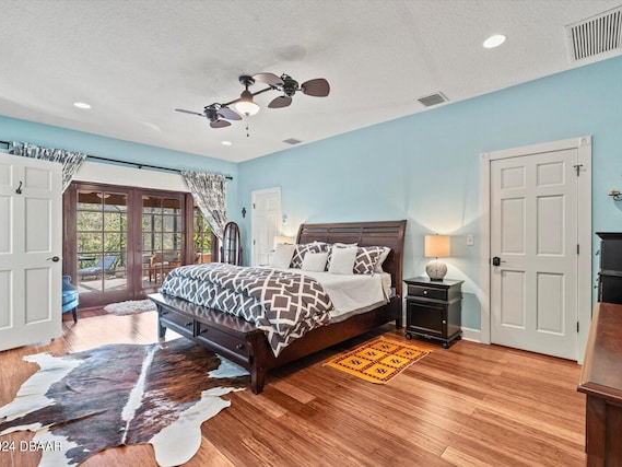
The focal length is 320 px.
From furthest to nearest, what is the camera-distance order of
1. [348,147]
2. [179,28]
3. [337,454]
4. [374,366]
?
[348,147]
[374,366]
[179,28]
[337,454]

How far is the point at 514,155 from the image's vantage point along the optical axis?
3367 millimetres

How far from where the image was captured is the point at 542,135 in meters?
3.20

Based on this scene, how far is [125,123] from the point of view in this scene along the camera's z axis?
4646 mm

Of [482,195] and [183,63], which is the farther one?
[482,195]

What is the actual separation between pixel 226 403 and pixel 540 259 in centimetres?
328

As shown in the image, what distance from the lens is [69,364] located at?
3176 mm

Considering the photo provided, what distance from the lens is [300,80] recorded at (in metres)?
3.31

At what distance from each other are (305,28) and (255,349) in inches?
99.2

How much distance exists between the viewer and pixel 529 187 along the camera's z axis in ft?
10.8

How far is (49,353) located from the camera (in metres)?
3.49

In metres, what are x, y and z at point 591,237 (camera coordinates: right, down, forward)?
(2.65, 0.04, 2.90)

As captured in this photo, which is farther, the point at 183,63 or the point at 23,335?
the point at 23,335

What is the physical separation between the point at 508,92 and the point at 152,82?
3805 millimetres

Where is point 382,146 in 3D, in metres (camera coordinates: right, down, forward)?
(1.02, -1.25, 4.54)

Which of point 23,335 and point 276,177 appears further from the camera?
point 276,177

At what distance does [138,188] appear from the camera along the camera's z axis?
5825 millimetres

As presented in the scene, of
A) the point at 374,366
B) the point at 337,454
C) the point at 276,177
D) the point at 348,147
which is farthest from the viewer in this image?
the point at 276,177

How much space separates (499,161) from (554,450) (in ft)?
9.05

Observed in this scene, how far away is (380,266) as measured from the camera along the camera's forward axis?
13.7 ft

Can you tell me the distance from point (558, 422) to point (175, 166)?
6411mm

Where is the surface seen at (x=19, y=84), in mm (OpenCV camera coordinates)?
(-3063, -1565, 3522)

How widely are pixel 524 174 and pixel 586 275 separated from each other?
115cm
